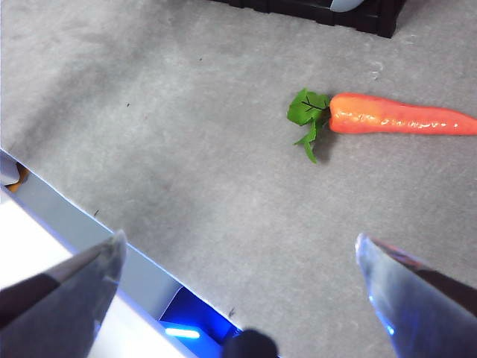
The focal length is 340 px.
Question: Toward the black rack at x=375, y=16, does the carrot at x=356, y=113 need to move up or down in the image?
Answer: Up

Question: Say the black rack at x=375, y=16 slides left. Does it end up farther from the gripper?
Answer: No

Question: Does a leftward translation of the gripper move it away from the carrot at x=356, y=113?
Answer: Yes

